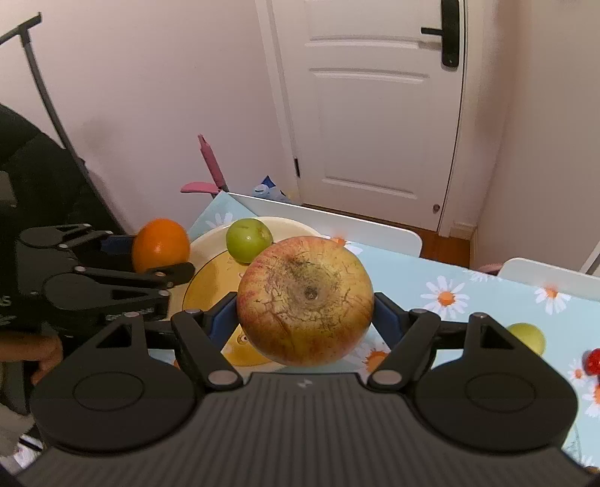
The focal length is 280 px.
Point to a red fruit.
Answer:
(593,361)

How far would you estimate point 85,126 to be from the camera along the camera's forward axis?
49.8 cm

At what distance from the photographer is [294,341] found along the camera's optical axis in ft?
0.350

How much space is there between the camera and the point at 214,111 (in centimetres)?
91.3

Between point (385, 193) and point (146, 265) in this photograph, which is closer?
point (146, 265)

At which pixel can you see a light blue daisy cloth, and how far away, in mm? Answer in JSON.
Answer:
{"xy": [487, 300], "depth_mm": 252}

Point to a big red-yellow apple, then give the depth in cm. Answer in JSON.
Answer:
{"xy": [305, 300], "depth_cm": 11.2}

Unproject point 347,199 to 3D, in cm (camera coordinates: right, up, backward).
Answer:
(23.3, 16.3, -145.7)

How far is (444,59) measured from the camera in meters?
0.766

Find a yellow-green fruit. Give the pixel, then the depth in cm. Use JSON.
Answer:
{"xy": [528, 337], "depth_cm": 17.0}

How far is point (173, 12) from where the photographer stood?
592mm

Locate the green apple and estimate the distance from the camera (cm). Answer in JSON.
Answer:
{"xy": [248, 240], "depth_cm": 30.2}

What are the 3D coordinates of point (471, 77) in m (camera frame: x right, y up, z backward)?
(0.611, 0.552, -0.766)

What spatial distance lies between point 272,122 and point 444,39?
85.1 centimetres

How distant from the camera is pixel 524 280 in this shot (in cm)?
24.9

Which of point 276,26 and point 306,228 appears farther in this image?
point 276,26

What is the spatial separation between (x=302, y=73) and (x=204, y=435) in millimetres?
1256

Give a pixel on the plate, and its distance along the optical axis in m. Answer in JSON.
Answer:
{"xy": [210, 243], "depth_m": 0.340}

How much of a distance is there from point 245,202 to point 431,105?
90.7 cm

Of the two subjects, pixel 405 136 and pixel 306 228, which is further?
pixel 405 136

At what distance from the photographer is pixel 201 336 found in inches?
2.95

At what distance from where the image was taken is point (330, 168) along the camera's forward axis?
1369 mm

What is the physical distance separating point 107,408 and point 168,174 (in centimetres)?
88.6
